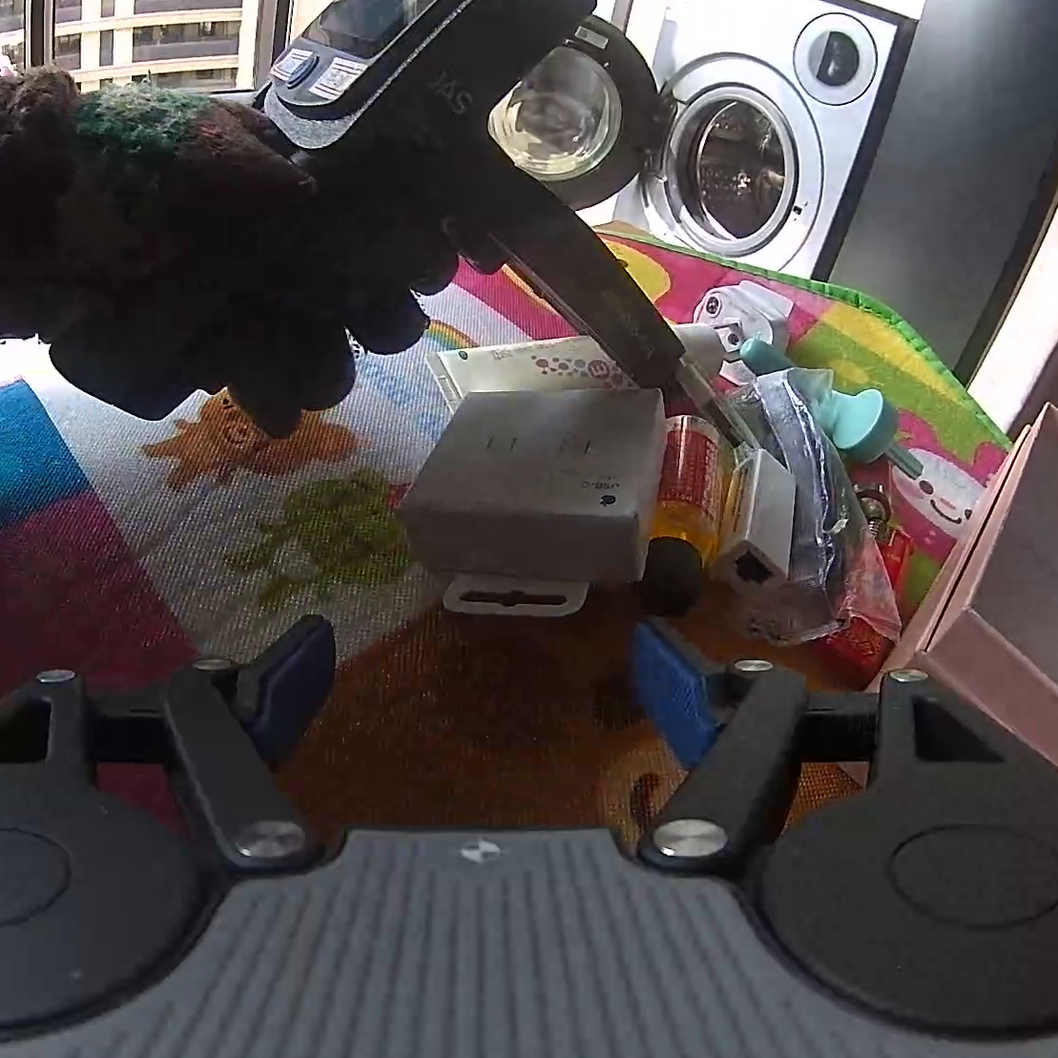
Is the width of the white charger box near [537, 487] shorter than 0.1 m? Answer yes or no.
yes
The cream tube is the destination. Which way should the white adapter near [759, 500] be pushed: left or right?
left
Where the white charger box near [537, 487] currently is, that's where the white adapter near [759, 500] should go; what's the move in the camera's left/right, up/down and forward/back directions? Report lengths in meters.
left: 0.079 m / up: 0.006 m / back: 0.042 m
